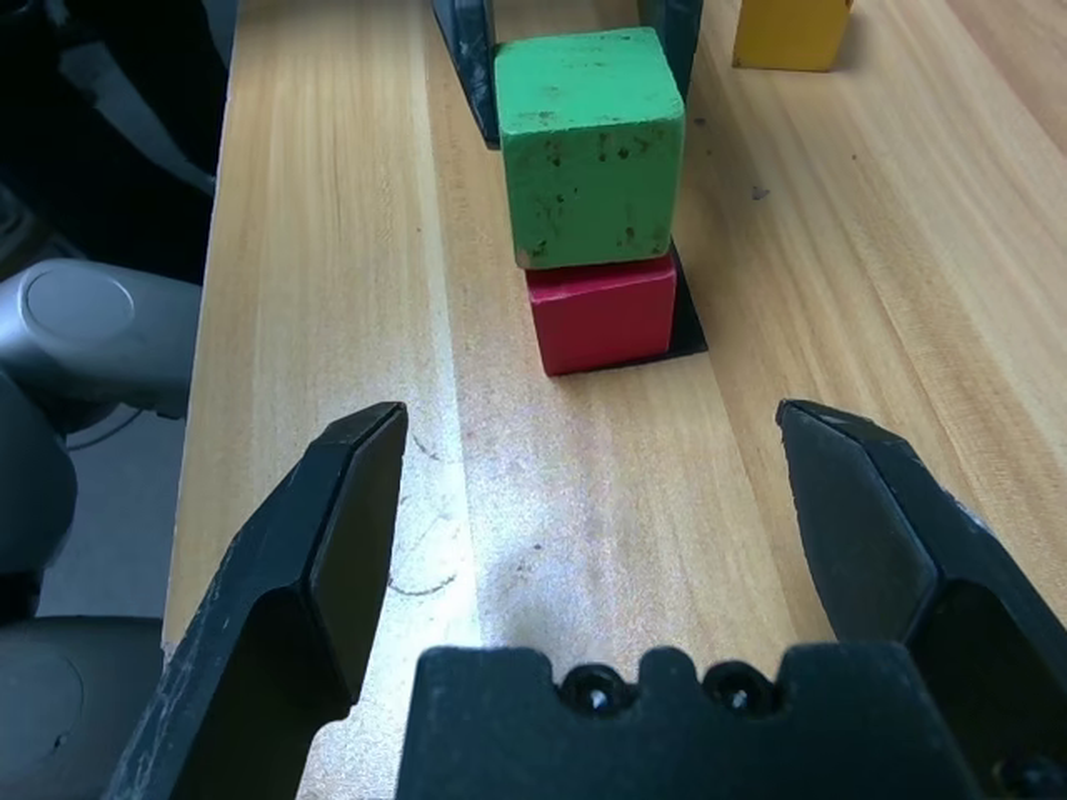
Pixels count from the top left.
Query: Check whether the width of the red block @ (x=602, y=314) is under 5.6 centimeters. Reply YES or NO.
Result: YES
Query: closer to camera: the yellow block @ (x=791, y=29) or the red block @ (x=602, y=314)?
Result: red block
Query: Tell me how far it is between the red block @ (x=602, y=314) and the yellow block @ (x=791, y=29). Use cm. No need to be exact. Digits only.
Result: 15
